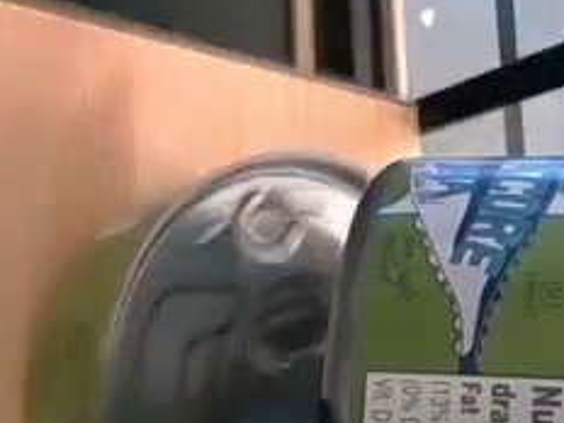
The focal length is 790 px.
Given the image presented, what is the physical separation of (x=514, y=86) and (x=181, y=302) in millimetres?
111

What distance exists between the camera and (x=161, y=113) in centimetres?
16.7

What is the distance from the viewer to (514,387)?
79 millimetres

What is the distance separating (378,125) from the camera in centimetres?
20.4

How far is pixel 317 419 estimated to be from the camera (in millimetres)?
83

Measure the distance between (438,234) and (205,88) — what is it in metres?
0.095

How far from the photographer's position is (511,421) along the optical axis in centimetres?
7.8

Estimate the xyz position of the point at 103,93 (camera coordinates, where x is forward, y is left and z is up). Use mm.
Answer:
(160, 34, 23)

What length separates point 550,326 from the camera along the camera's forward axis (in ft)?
0.265

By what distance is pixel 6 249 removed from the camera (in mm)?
144

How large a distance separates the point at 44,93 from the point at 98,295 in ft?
0.134

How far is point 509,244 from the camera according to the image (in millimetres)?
88

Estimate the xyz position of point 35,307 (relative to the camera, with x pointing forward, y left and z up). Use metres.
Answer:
(0.145, 0.043, -0.017)

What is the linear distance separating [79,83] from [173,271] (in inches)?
1.89

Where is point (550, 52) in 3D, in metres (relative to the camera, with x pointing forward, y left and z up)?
(0.185, -0.065, 0.038)

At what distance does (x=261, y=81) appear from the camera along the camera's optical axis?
0.603ft

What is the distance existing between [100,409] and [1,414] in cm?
2.6

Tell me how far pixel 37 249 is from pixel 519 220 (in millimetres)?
91
